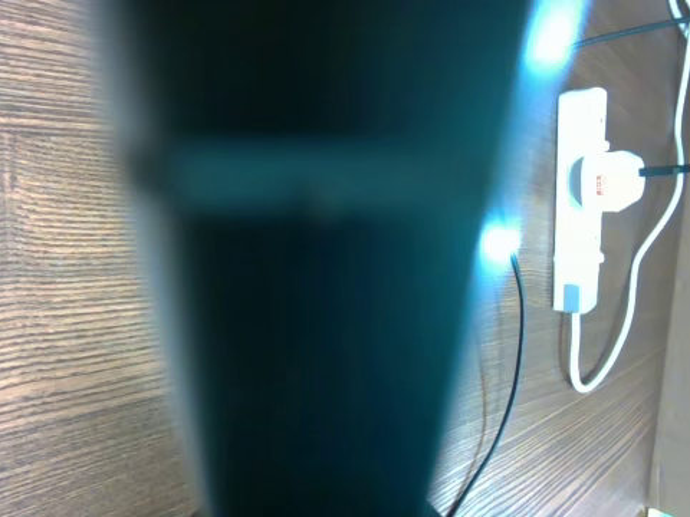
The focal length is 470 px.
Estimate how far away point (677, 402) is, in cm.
75.0
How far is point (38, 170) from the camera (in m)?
0.161
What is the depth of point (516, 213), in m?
0.382
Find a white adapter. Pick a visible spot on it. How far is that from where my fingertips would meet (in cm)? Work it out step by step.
Where the fingertips would meet: at (316, 425), depth ≈ 9.5 cm
White adapter: at (600, 180), depth ≈ 38.6 cm
Forward = object depth - fingertip depth = 38.6 - 9.5 = 29.1 cm
Right of the fingertips ≈ 23.4 cm
Down from the fingertips ≈ -10.1 cm
Total distance = sqrt(forward^2 + right^2 + down^2) = sqrt(29.1^2 + 23.4^2 + (-10.1)^2) = 38.7 cm
